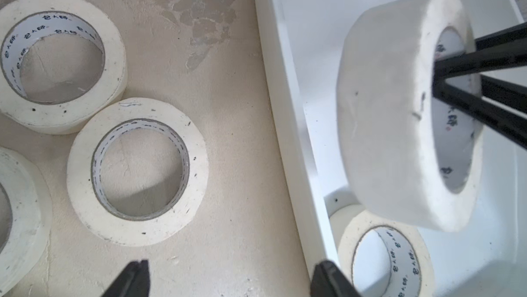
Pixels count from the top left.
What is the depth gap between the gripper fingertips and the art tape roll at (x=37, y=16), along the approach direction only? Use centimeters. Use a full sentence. The gripper's remaining advance to be level with the art tape roll at (x=37, y=16) is 19.8 centimeters.
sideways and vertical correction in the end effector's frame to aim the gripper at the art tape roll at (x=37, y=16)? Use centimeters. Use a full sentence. Aligning the claw with the art tape roll at (x=37, y=16) in the gripper's own frame takes 17.1 centimeters to the left and 4.1 centimeters up.
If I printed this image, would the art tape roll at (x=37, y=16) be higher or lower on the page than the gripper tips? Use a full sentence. In the image, the art tape roll at (x=37, y=16) appears higher than the gripper tips.
